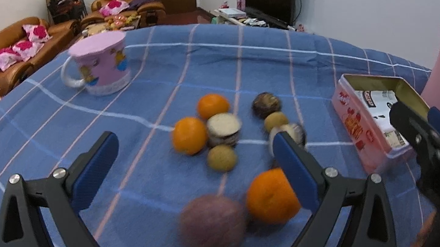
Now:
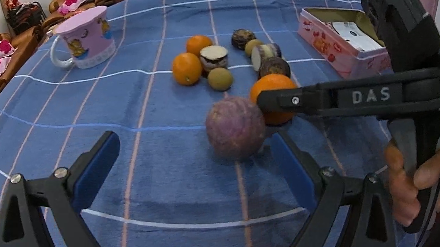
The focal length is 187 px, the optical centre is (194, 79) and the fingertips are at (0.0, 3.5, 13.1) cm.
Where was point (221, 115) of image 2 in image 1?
[192, 216]
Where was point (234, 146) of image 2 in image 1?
out of view
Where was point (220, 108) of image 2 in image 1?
[195, 207]
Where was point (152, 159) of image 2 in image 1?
[121, 227]
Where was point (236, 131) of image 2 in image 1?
[202, 237]
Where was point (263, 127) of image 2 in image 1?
[239, 235]
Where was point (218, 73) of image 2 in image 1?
[218, 156]
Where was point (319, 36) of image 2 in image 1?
[353, 115]
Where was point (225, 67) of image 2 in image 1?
[233, 144]
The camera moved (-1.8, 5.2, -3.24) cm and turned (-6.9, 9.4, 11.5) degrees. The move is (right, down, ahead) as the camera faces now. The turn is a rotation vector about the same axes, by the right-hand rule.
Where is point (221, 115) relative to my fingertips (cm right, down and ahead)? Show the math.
In image 1: (192, 216)
Lens distortion: too large to triangulate
Estimated depth ≈ 12.7 cm
Right of the camera = (x - centre x) * depth / focal length = (221 - 194) * 12.7 / 187 = 1.8 cm
Down from the camera = (y - centre y) * depth / focal length = (115 - 79) * 12.7 / 187 = 2.4 cm
Offset = (right, down, depth) - fingertips = (1.8, 2.4, 12.7) - (0.0, 3.5, 13.1) = (1.8, -1.1, -0.4) cm
Would the fingertips close on that exact spot? maybe
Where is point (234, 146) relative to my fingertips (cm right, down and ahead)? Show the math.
In image 1: out of view, so can't triangulate
Estimated depth ≈ 12.0 cm
Right of the camera ≈ 2.7 cm
Down from the camera ≈ 4.5 cm
Offset = (right, down, depth) - fingertips = (2.7, 4.5, 12.0) - (0.0, 3.5, 13.1) = (2.7, 1.0, -1.1) cm
Would the fingertips close on that exact spot? maybe
